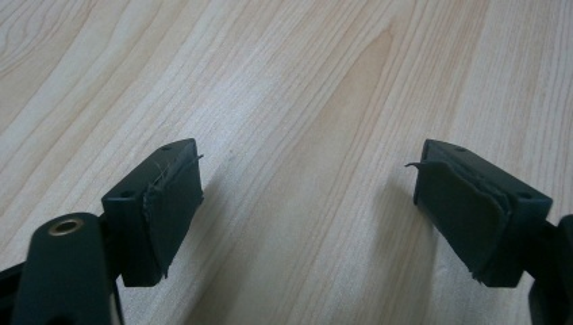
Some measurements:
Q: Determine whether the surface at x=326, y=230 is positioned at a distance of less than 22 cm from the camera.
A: Yes
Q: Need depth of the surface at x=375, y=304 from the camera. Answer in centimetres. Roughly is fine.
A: The surface at x=375, y=304 sits about 9 cm away.
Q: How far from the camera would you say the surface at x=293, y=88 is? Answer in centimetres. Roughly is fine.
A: That's 12 cm.
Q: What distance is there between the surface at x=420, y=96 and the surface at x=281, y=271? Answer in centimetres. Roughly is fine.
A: They're about 9 cm apart.
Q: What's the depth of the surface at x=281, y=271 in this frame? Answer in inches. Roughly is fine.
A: Somewhere near 4 in.
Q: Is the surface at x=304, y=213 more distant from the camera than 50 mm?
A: Yes
